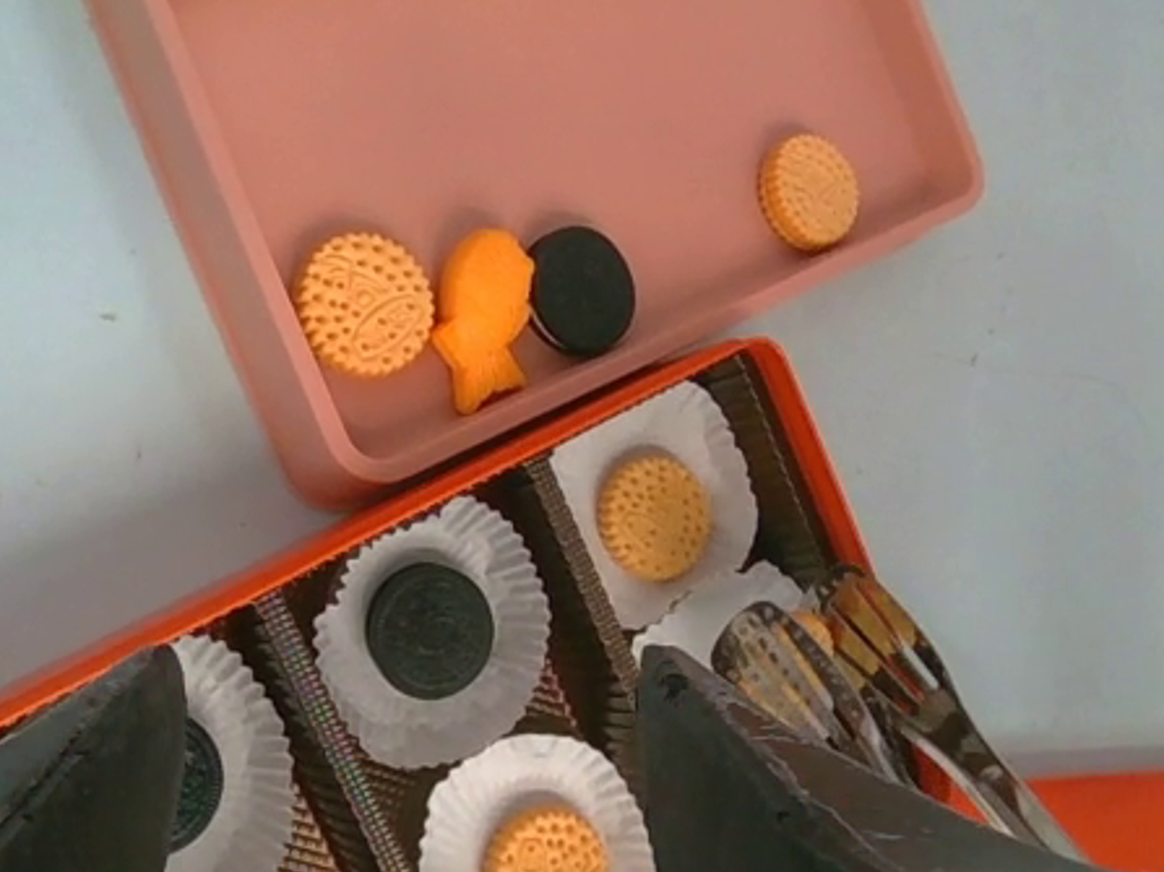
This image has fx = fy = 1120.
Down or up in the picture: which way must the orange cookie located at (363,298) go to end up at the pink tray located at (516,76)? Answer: up
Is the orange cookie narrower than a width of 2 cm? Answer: no
